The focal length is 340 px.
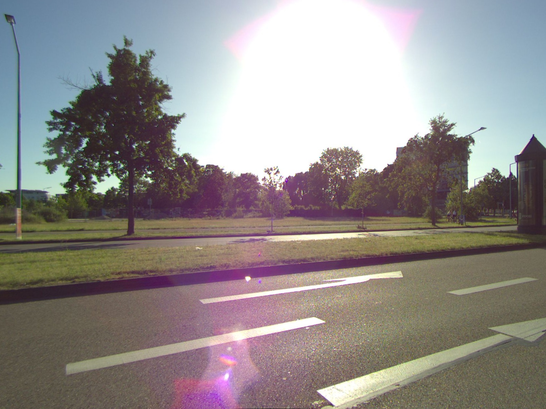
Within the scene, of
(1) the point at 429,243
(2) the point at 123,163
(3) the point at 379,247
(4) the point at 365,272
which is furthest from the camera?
(2) the point at 123,163

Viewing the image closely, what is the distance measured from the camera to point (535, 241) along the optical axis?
45.8ft

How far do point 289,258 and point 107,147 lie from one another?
17.1 metres

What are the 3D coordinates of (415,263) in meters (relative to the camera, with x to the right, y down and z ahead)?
(3.77, 1.51, 8.83)

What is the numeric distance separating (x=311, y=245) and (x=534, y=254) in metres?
7.38

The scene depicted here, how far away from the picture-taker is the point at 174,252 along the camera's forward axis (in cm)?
872

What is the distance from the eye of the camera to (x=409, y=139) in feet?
109

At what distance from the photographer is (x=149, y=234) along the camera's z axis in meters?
19.7

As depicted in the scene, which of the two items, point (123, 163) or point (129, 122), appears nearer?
point (129, 122)

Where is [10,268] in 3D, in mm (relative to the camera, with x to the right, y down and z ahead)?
(-5133, 1197, 6595)

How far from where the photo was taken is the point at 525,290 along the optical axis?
607 centimetres

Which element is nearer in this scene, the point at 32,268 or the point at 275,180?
the point at 32,268

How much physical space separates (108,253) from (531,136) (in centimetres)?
2185

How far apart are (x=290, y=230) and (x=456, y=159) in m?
21.7

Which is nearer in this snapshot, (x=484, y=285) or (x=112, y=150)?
(x=484, y=285)

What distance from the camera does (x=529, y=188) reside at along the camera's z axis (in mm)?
18311

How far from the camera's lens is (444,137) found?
115 feet

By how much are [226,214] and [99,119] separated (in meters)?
47.4

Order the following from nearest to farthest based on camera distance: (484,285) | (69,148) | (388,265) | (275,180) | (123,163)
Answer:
(484,285), (388,265), (69,148), (123,163), (275,180)

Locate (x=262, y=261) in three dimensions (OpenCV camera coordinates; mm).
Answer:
(-239, 1270, 7778)

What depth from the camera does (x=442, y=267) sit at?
8.40 m

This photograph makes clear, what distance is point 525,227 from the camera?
725 inches

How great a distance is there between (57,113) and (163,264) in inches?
657
